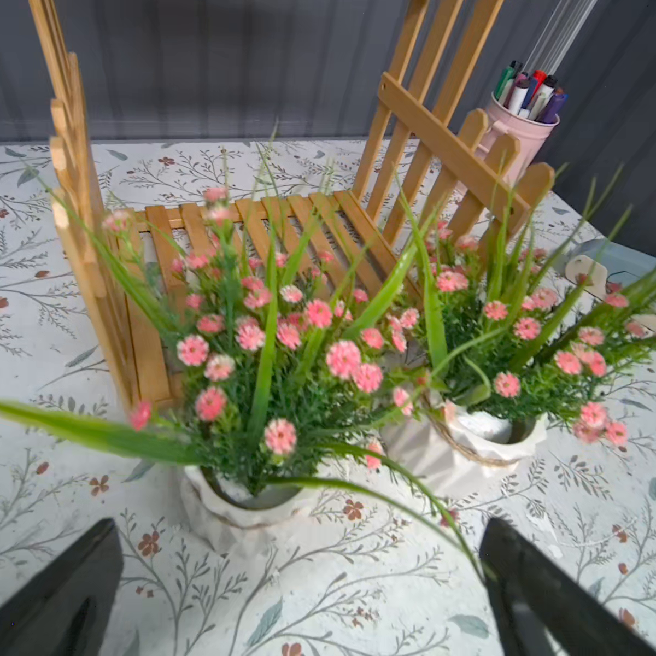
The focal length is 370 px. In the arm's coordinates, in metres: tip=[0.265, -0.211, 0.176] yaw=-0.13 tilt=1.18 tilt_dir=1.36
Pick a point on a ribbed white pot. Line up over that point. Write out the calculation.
Ribbed white pot: pixel (239, 529)
Where the gripper would land: (244, 606)
Error right in the image ≈ -0.010 m
Error up in the image ≈ 0.024 m
Image right, in the arm's axes = (cos(yaw), sin(yaw)) = (cos(-0.13), sin(-0.13)) = (0.992, -0.130)
Image up, in the arm's axes = (-sin(yaw), cos(yaw)) = (0.130, 0.992)
Move = error right · image right + error up · image up = -0.010 · (0.992, -0.130) + 0.024 · (0.130, 0.992) = (-0.007, 0.025) m
Target = tip + move = (0.265, -0.211) + (-0.007, 0.025) = (0.258, -0.186) m
Distance to move = √((-0.007)² + 0.025²) = 0.026 m
Lined up before the move (within 0.02 m)? 0.026 ≥ 0.02, so no
